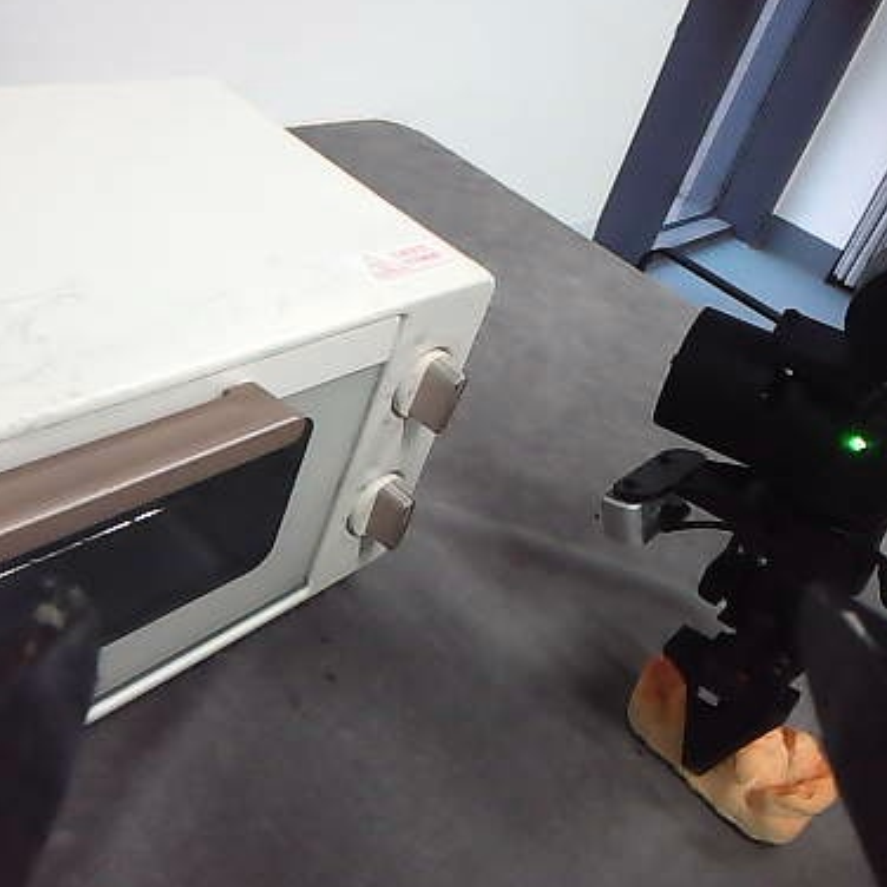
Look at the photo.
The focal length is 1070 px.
Projected onto the approach axis, the distance from the fingertips to the handle comes to 17 centimeters.
The lateral offset of the handle from the gripper fingertips is 11 centimeters left.
